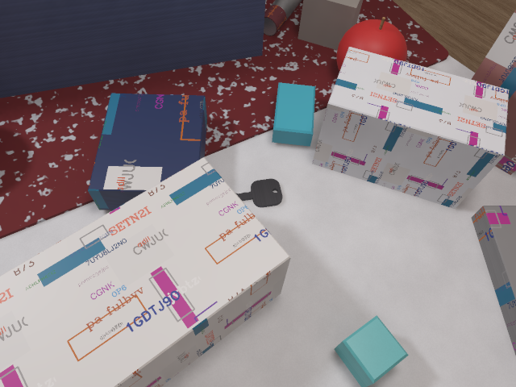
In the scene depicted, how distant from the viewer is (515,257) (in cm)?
28.3

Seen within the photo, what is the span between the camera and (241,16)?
0.358 meters

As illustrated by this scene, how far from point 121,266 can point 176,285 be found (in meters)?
0.031

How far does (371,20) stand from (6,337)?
1.121ft

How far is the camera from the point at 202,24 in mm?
354

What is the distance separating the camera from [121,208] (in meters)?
0.238

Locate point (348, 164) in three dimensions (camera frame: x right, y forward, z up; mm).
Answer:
(71, 324, 23)

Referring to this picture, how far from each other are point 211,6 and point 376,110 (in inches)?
6.54

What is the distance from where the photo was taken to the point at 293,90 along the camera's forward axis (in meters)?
0.353

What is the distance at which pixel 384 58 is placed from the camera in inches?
11.96

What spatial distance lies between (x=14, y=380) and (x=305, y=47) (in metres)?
0.354

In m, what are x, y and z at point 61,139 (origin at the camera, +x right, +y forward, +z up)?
(-0.160, 0.340, 0.044)

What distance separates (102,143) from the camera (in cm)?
30.4

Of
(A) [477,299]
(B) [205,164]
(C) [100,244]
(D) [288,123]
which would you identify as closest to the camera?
(C) [100,244]

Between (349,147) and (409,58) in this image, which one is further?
(409,58)

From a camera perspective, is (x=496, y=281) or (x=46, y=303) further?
(x=496, y=281)

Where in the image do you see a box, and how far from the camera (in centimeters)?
(412, 127), 27.1 centimeters

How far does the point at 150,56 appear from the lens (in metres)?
0.367
